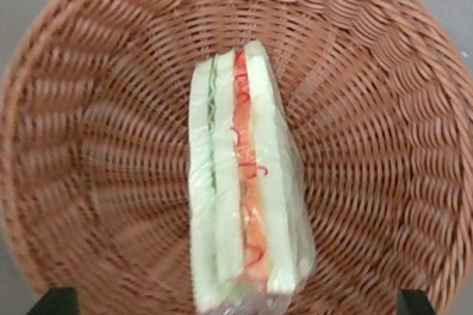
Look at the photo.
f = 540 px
In the gripper's frame of reference, is the sandwich @ <239, 186> up or down from the jaws' axis, and how much? In millimeters, please. Tell me briefly.
=> That's 3 millimetres up, gripper frame.
40 millimetres forward along the gripper axis — would that still leave it short of the sandwich @ <239, 186>?
=> yes
how far left or right do the fingers have to go to be in line with the sandwich @ <239, 186>
In millimeters, please. Tell me briefly.
=> Roughly 8 millimetres to the left.
